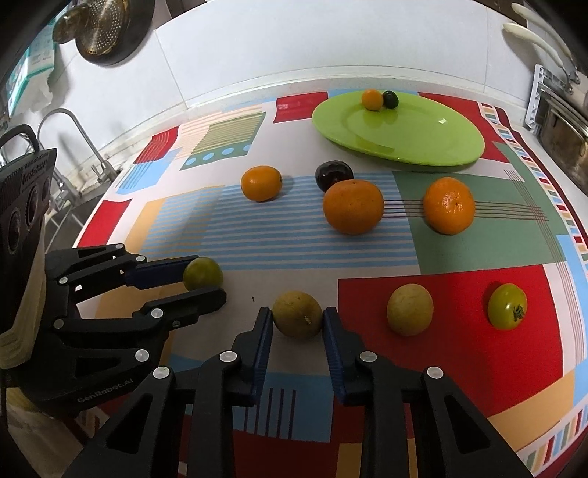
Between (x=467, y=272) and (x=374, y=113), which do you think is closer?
(x=467, y=272)

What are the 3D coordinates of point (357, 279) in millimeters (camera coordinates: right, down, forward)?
(38, 17, 139)

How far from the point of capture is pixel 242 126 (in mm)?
313

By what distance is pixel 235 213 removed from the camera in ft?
0.639

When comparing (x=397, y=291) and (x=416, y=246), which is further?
(x=416, y=246)

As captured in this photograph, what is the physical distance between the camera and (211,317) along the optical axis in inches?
5.59

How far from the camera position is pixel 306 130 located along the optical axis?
10.35 inches

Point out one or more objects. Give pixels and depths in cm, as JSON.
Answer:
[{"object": "pale yellow fruit", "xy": [410, 309], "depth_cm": 10.1}, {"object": "dark plum-like fruit", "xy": [333, 176], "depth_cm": 16.8}, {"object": "green plate", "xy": [423, 147], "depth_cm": 20.0}, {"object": "dark round fruit", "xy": [390, 99], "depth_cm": 25.0}, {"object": "small orange", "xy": [372, 99], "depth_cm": 24.8}, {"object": "yellow-brown fruit", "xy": [298, 313], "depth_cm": 11.1}]

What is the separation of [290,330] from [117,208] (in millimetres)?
331

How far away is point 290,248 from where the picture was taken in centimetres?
16.2

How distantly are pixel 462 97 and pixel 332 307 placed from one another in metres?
0.438

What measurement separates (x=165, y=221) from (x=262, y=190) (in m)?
0.120

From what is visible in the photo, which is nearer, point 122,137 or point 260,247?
point 260,247

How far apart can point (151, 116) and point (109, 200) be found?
0.749 ft

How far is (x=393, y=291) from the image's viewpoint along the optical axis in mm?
130

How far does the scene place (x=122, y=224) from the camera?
0.772ft

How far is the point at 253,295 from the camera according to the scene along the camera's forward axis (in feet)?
0.480

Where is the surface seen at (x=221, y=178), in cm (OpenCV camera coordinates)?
(-8.5, -8.3, 23.3)
